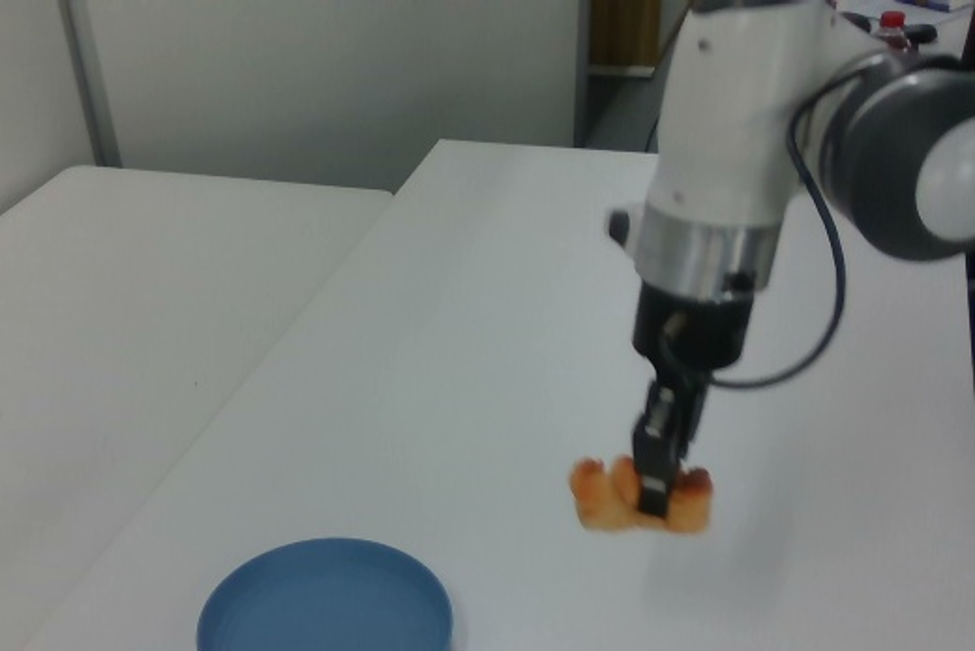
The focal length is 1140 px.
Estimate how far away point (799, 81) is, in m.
0.670
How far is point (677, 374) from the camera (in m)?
0.767
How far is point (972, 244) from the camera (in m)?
0.648
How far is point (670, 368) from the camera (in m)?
0.767
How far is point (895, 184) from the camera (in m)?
0.623
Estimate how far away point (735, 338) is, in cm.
76.0
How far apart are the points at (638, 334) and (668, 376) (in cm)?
3.6
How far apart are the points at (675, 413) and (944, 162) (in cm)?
23.6
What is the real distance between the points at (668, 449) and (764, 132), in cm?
21.3
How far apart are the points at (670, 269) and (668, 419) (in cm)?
11.3
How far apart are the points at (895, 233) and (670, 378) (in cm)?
17.5
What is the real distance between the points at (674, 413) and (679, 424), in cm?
2.1
